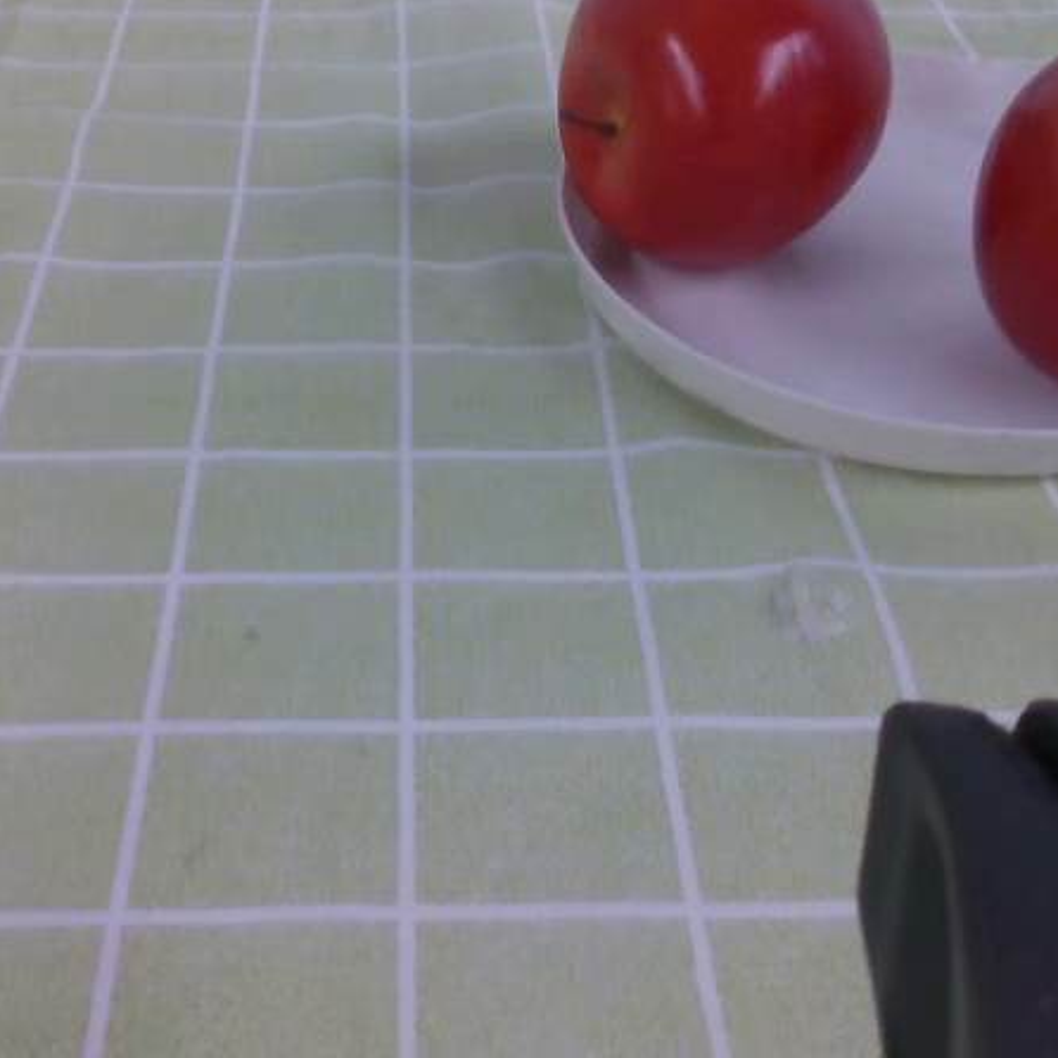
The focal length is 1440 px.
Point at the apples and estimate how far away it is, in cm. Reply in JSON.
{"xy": [724, 88], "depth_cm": 32.7}
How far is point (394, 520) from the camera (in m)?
0.31
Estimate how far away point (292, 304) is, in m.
0.37
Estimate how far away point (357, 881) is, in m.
0.24
